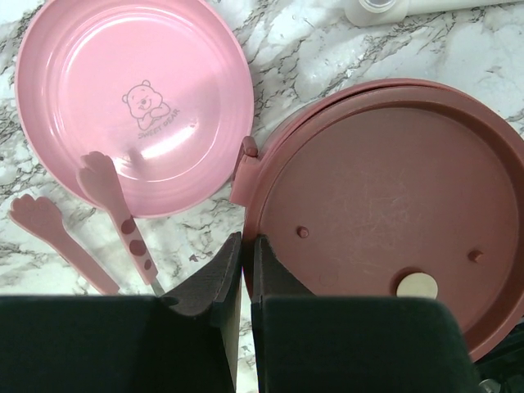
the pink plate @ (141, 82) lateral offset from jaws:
10.5 cm left.
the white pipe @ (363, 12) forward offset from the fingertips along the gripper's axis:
19.2 cm.
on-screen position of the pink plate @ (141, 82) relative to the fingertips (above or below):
Above.
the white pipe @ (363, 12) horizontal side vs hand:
Right.
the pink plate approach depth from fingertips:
18.6 cm.
